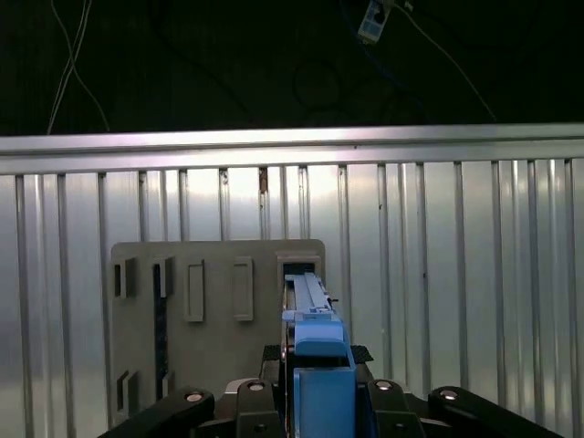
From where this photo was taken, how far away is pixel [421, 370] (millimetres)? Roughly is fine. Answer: That's 365 millimetres.
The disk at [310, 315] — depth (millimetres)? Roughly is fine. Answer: About 150 millimetres.
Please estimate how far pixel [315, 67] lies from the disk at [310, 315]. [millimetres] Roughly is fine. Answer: Around 1181 millimetres, point to point.
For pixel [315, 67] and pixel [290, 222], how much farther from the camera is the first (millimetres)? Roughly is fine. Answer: It's 830 millimetres deeper.
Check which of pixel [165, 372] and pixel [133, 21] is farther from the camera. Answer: Pixel [133, 21] is the more distant one.
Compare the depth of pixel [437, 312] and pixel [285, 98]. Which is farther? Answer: Pixel [285, 98], I'd say.
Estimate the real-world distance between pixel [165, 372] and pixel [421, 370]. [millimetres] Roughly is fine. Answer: ~253 millimetres
